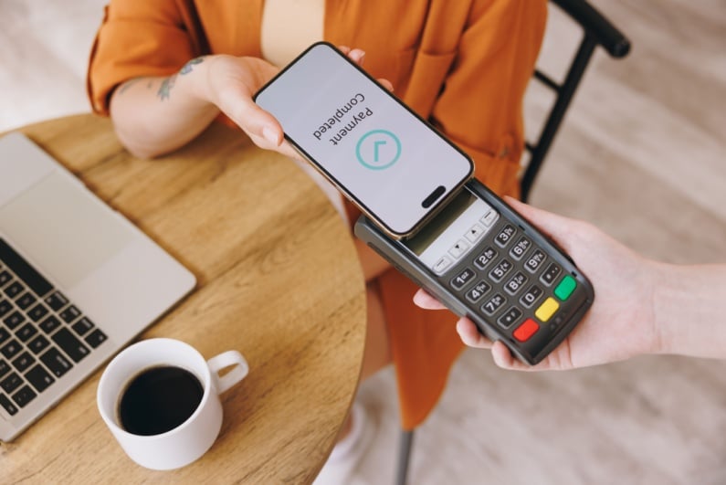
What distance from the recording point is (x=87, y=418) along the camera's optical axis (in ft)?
1.87

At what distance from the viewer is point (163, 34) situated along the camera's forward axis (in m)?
0.76

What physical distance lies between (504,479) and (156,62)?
903 millimetres

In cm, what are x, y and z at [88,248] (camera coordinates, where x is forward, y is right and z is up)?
(66, -28, -1)

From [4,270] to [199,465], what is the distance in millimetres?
280

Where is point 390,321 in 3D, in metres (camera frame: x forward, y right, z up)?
(0.84, 0.04, -0.10)

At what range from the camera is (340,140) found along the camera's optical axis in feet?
1.84

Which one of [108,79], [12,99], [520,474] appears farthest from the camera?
[12,99]

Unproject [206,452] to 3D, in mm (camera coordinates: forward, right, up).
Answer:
(554, -134, -181)

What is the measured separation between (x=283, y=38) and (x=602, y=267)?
436 mm

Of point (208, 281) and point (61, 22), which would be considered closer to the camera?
point (208, 281)

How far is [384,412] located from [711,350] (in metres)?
0.69

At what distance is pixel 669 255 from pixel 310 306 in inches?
40.5

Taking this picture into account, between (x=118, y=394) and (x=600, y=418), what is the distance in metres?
0.97

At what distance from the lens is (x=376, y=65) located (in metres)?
0.75

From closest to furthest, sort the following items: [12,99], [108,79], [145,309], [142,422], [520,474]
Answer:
[142,422] < [145,309] < [108,79] < [520,474] < [12,99]

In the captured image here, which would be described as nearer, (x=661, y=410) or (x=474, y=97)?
(x=474, y=97)

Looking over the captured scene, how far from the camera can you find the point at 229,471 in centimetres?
55

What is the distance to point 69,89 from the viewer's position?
1581 millimetres

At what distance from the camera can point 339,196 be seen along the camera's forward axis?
0.84m

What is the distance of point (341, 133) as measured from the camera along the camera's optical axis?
561 millimetres

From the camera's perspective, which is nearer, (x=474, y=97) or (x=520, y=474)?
(x=474, y=97)

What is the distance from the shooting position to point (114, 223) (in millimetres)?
681
